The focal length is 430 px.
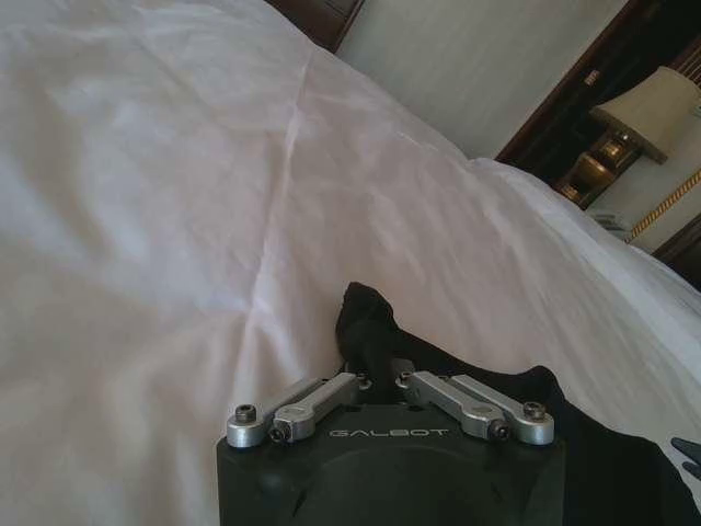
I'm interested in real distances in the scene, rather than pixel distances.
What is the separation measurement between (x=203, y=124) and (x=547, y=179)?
11.513 ft

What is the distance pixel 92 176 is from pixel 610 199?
2.63m

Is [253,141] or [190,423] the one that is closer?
[190,423]

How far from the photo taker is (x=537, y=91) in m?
3.23

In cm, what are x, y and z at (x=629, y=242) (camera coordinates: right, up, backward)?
(134.8, 13.1, -210.0)

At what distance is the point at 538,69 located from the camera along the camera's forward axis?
10.305 ft

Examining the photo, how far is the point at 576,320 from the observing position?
0.58 m

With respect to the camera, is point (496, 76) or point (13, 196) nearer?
point (13, 196)

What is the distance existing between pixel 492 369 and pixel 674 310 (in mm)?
713

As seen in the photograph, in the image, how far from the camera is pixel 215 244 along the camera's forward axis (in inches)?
9.71

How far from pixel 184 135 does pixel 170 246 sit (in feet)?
0.44

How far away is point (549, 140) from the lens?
3.28 m

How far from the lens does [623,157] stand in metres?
2.18

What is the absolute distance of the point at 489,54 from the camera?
306.0 centimetres

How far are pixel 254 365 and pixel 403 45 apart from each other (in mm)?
3241

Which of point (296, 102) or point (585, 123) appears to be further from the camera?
point (585, 123)

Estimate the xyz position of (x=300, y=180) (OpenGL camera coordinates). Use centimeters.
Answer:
(-4.5, 7.6, -37.0)

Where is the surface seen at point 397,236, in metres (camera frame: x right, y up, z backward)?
(0.044, 0.033, -0.432)

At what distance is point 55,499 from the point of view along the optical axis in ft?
0.39

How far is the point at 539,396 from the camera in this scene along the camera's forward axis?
34.6 cm

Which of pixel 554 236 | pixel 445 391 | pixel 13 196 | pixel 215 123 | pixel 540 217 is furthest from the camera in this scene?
pixel 540 217

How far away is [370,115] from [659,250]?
1.76m

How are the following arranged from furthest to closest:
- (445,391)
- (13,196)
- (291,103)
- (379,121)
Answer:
(379,121)
(291,103)
(13,196)
(445,391)
